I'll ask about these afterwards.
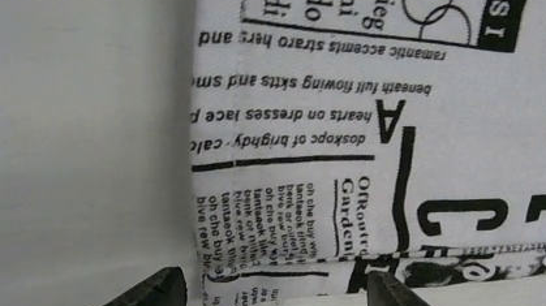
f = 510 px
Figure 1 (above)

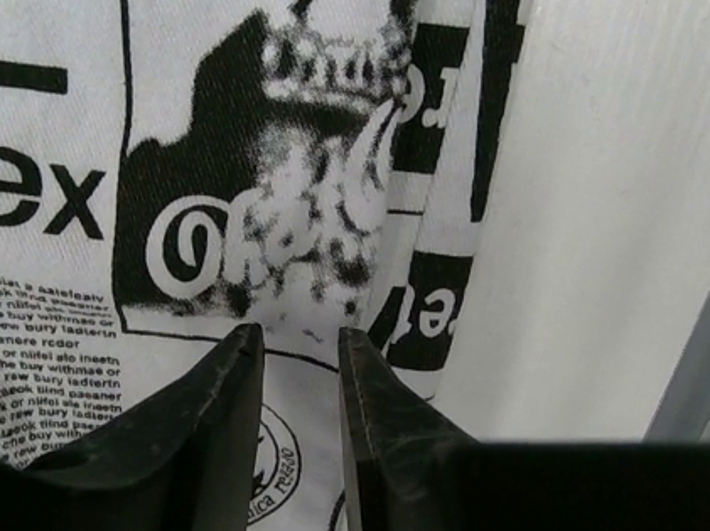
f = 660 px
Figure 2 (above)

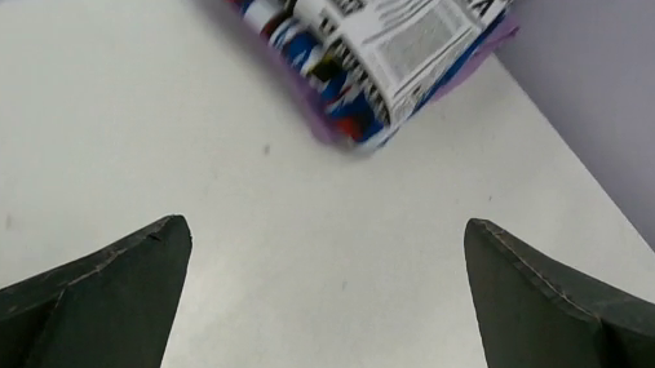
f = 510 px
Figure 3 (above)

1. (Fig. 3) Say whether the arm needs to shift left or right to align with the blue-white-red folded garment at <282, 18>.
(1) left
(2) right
(1) left
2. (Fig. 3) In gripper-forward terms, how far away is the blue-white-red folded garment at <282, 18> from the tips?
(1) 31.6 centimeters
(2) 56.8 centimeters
(1) 31.6 centimeters
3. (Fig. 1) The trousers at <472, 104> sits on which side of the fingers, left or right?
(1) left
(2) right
(2) right
